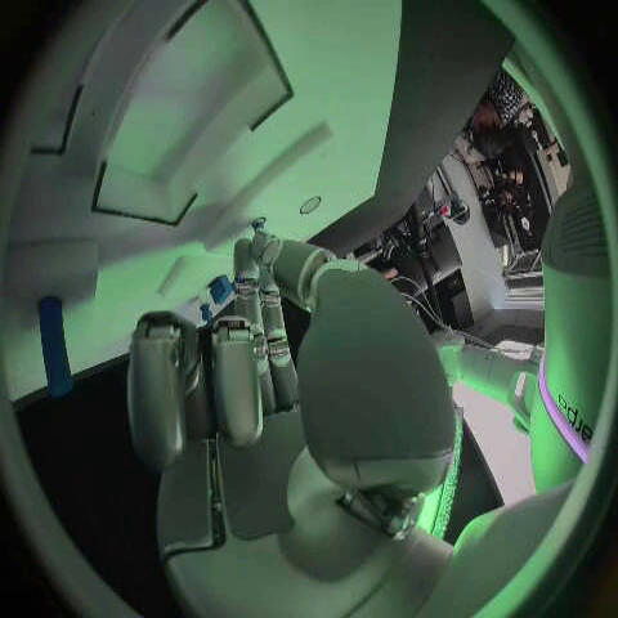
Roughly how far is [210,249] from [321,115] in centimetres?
11.3

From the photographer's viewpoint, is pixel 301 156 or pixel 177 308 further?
pixel 177 308

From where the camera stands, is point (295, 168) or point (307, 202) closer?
point (295, 168)

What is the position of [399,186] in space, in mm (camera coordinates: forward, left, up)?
(242, -160, 165)

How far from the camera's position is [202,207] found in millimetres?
87

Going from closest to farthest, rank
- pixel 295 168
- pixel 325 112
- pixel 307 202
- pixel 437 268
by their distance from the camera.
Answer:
pixel 325 112 < pixel 295 168 < pixel 307 202 < pixel 437 268

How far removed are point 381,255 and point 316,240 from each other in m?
1.37

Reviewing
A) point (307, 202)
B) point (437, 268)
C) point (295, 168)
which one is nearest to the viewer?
point (295, 168)

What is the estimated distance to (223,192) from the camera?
8.7 cm

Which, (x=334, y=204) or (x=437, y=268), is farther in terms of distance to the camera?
(x=437, y=268)

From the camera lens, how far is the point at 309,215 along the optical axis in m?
0.18

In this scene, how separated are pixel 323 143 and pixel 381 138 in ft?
0.21

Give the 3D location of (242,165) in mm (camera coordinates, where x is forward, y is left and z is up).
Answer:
(78, 34, 61)

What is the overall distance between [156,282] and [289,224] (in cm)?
13.2

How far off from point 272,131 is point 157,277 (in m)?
0.12

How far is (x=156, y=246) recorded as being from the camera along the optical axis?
0.277ft

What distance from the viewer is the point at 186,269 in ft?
0.42

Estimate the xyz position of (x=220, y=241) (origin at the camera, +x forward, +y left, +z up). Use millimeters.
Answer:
(128, 69, 43)

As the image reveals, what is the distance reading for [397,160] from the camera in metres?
0.16

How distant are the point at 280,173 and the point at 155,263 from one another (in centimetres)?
10.2

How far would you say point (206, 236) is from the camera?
0.11m

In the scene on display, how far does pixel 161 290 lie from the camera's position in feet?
0.42

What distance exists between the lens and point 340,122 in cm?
8.4
